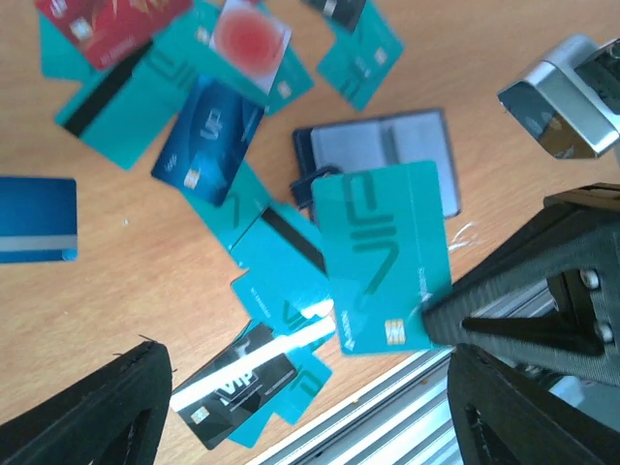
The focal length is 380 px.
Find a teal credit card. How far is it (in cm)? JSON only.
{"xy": [380, 217], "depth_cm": 16.4}
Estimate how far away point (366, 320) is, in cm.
17.1
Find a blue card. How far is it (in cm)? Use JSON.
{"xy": [37, 205], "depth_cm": 23.6}
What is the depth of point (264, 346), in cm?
29.2
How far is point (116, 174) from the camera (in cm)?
25.4
